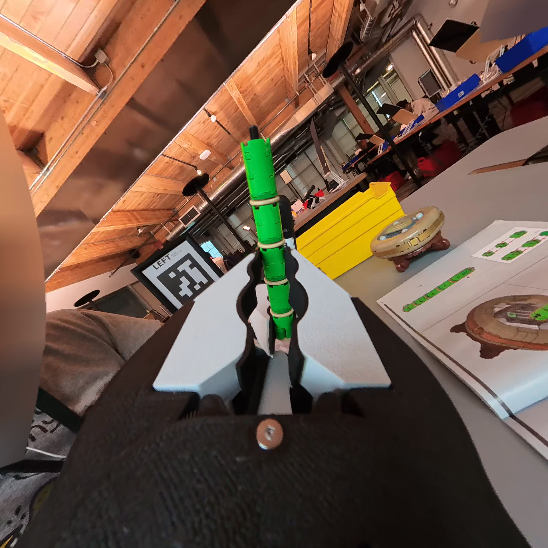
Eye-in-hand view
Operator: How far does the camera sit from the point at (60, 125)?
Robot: Roughly 2.7m.
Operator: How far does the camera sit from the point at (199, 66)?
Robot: Roughly 2.4m.
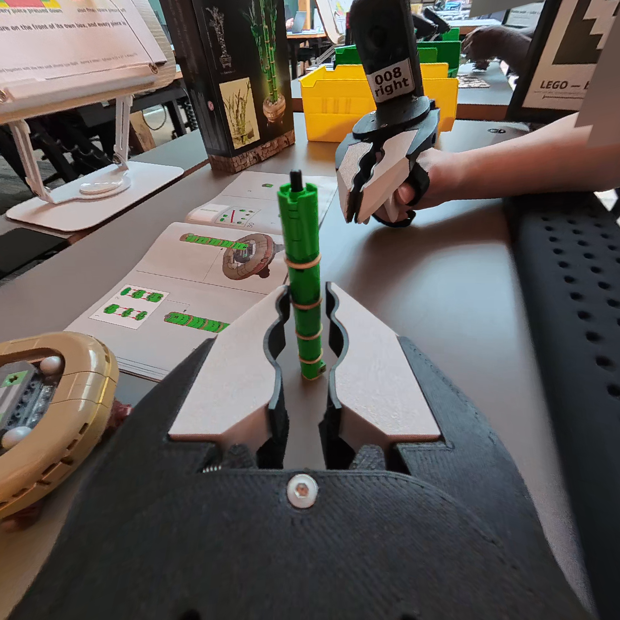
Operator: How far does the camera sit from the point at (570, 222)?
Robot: Roughly 0.3m.
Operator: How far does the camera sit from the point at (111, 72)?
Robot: Roughly 0.3m.
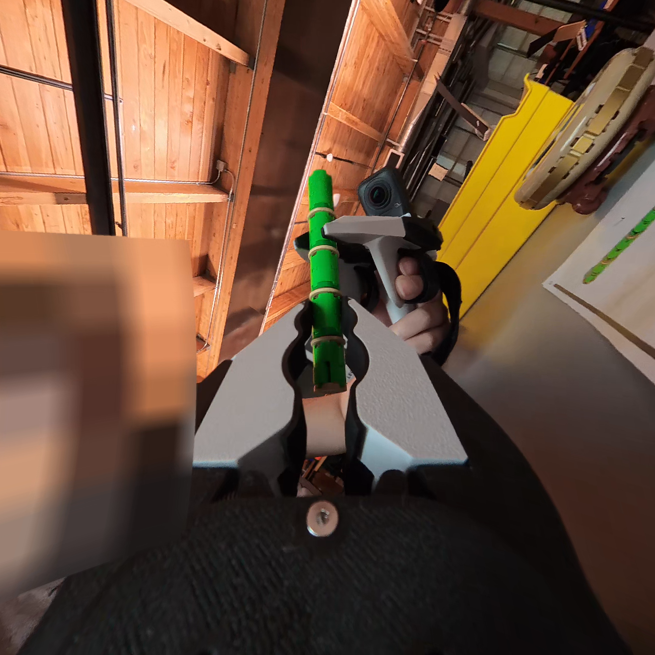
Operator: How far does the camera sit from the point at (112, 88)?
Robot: Roughly 1.7m.
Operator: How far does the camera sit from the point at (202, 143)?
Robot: Roughly 2.9m.
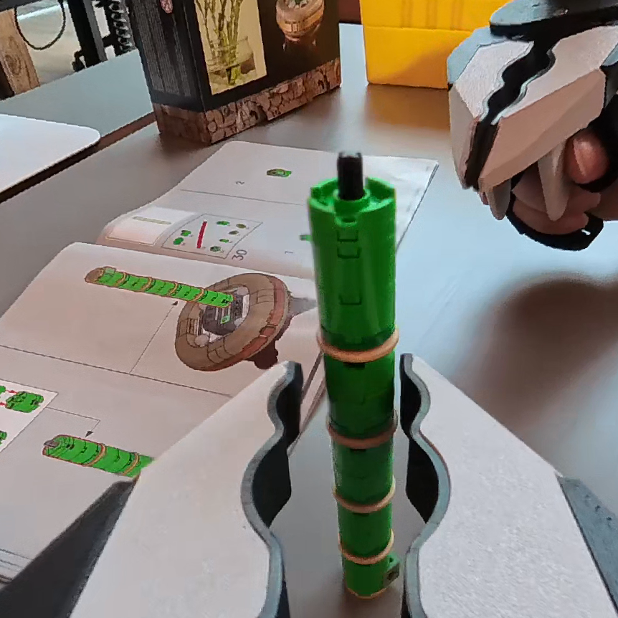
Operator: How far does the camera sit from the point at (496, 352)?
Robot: Roughly 0.3m.
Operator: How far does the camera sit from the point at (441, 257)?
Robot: Roughly 0.4m.
